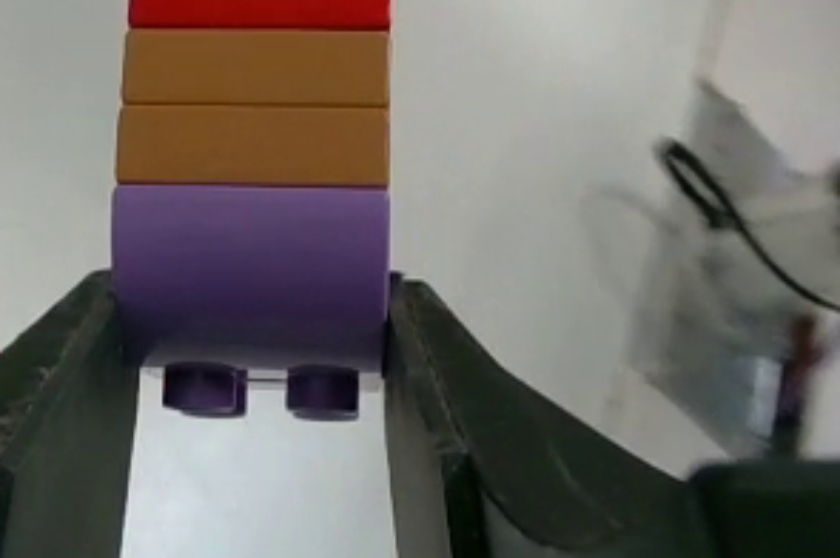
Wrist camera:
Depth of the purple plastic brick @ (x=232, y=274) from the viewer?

128 millimeters

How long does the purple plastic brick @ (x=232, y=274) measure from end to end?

32 millimeters

